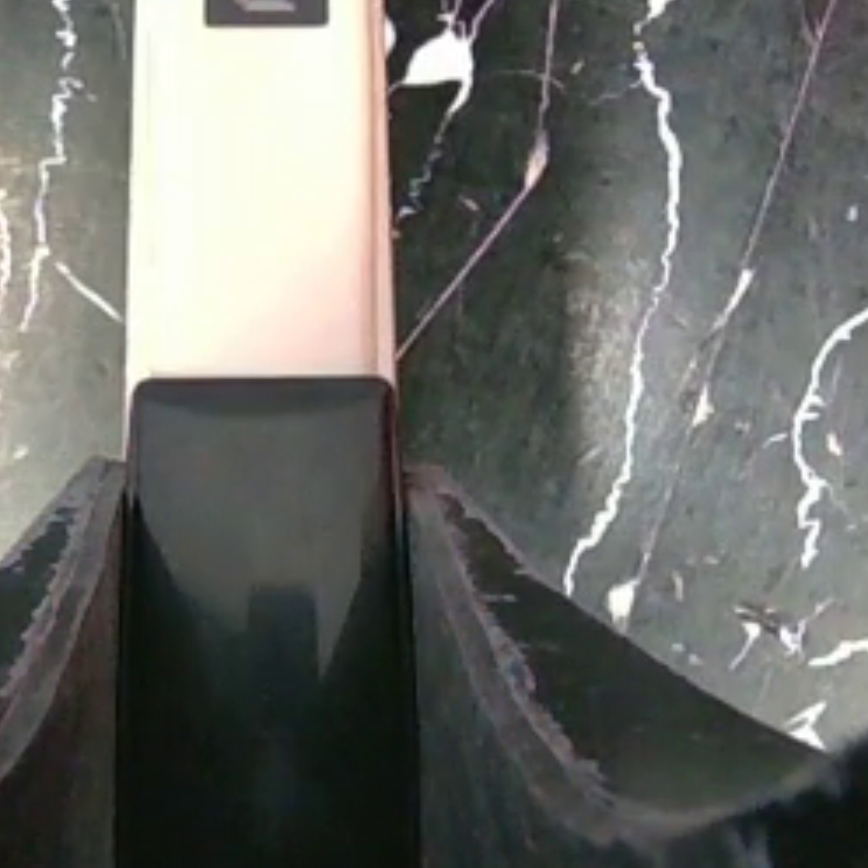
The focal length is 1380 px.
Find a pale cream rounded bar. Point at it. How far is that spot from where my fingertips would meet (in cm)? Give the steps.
Where the fingertips would meet: at (274, 505), depth: about 14.9 cm
Pale cream rounded bar: at (257, 134), depth: about 14.4 cm
Ahead = object depth - fingertip depth = 14.4 - 14.9 = -0.5 cm
Right of the fingertips: about -0.2 cm
Down from the fingertips: about -3.9 cm
Total distance = sqrt(ahead^2 + right^2 + down^2) = sqrt((-0.5)^2 + (-0.2)^2 + (-3.9)^2) = 3.9 cm
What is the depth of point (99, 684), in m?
0.12
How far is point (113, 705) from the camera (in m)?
0.13
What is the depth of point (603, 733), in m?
0.08
